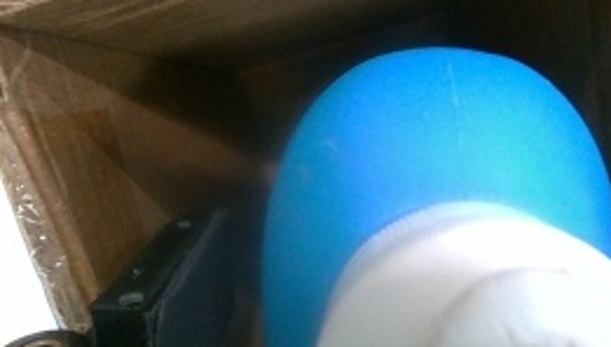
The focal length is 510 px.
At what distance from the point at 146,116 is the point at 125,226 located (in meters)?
0.041

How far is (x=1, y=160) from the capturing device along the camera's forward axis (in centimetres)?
7.4

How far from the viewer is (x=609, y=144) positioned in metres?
0.080

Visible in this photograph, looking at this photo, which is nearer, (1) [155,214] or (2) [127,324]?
(2) [127,324]

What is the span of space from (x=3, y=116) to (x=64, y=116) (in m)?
0.013

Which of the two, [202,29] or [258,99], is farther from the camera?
[258,99]

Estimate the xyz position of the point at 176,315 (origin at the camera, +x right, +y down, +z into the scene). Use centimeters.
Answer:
(-1.8, 2.0, 7.1)

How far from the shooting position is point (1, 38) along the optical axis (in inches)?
2.91

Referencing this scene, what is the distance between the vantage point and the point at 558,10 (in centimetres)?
10.3

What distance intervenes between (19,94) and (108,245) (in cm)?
2.6

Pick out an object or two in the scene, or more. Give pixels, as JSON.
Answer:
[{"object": "blue bottle", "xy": [441, 198]}]

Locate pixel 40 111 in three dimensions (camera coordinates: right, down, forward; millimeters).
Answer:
(-40, -9, 80)

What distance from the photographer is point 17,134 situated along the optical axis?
7.5 cm

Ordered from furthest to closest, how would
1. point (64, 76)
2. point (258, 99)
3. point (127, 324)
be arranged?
point (258, 99) > point (64, 76) > point (127, 324)

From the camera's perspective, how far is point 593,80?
3.39 inches

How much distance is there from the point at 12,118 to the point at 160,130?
0.169 feet

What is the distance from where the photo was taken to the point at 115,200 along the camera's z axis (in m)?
0.090

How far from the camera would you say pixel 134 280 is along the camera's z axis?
7.2cm
